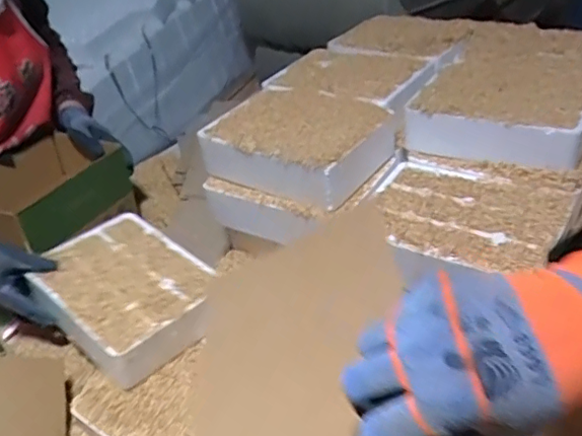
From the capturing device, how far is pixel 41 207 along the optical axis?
1.120 m

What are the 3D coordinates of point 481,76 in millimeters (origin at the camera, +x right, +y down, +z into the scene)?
(288, -214, 857)

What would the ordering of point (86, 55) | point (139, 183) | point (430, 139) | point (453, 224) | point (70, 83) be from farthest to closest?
point (86, 55), point (139, 183), point (70, 83), point (430, 139), point (453, 224)

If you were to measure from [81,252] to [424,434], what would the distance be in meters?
0.665

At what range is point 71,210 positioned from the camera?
3.702 ft

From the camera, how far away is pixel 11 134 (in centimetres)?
101.6

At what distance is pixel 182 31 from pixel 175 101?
23.9 cm

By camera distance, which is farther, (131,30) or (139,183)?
(131,30)

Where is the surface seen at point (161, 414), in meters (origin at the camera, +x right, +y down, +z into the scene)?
(-0.158, 0.239, 0.690)

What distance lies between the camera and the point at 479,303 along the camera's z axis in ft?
0.905

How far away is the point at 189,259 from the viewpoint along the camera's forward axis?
0.810m

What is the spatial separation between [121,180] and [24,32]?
0.313 meters

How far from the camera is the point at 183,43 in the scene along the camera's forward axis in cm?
194.8

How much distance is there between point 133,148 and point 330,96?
1187 millimetres

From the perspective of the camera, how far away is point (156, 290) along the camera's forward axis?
0.758 m

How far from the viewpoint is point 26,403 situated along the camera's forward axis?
67.8cm

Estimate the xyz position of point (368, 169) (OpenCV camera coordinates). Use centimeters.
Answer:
(11.2, -7.0, 81.6)

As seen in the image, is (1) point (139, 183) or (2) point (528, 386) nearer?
(2) point (528, 386)

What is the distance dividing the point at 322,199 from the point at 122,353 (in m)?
0.317

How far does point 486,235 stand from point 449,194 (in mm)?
95

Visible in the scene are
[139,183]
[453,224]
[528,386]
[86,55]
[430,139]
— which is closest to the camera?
[528,386]

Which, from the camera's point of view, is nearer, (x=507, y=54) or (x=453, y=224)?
(x=453, y=224)

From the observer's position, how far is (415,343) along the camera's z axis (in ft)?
0.892
